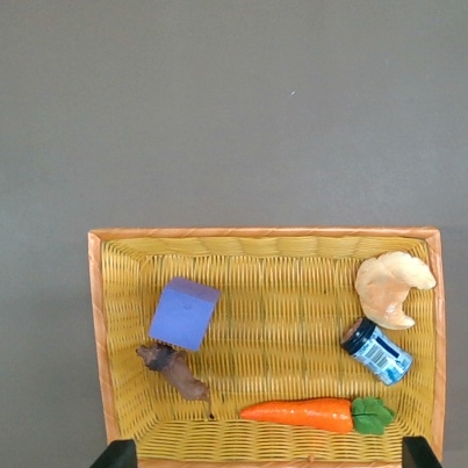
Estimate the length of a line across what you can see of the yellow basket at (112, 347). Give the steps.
Actual size ≈ 39.4 cm
Edge pixels: (99, 351), (445, 349)
Apparent size = √((445 − 99)² + (351 − 349)²) = 346 px
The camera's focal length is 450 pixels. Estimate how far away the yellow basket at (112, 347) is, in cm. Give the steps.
Distance from the camera = focal length × actual size ÷ apparent size = 450 × 39.4 ÷ 346 = 51.2 cm
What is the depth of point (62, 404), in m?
0.591
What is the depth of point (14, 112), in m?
0.554
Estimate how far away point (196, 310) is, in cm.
50.6
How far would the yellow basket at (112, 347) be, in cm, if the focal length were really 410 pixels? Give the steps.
Distance from the camera = focal length × actual size ÷ apparent size = 410 × 39.4 ÷ 346 = 46.7 cm
